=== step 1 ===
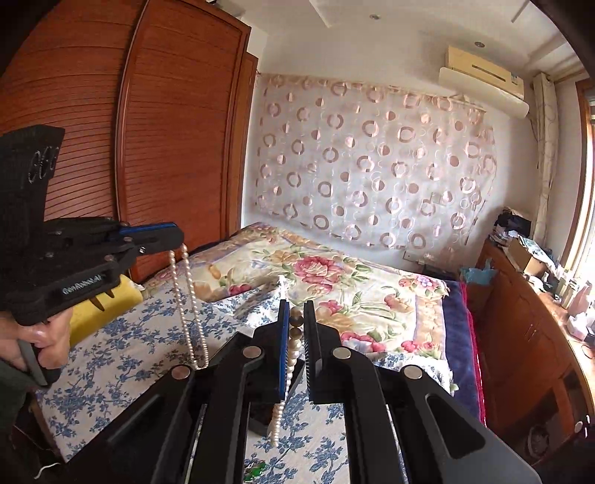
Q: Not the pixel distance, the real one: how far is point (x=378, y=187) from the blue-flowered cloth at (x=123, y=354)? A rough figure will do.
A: 2.0 meters
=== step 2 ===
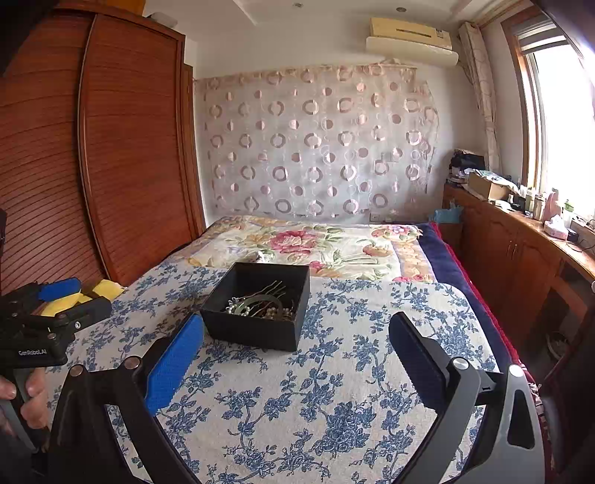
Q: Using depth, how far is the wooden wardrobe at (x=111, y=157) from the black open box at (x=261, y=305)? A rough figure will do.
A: 1.0 meters
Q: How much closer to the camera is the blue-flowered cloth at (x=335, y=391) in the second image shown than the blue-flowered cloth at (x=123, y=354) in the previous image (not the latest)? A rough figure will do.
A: 0.1 meters
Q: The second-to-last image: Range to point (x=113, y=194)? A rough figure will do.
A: 0.7 meters
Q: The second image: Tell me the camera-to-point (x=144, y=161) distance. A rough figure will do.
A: 0.9 meters
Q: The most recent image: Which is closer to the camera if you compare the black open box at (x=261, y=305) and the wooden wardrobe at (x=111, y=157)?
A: The black open box
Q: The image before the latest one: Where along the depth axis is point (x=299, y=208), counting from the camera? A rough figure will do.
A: 2.2 meters
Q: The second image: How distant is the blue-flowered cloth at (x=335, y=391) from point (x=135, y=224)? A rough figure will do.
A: 1.1 meters
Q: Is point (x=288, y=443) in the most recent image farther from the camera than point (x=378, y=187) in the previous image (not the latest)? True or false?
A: False
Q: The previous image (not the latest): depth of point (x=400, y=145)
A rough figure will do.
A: 1.6 meters
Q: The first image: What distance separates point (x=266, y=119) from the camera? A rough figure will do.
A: 2.0 meters
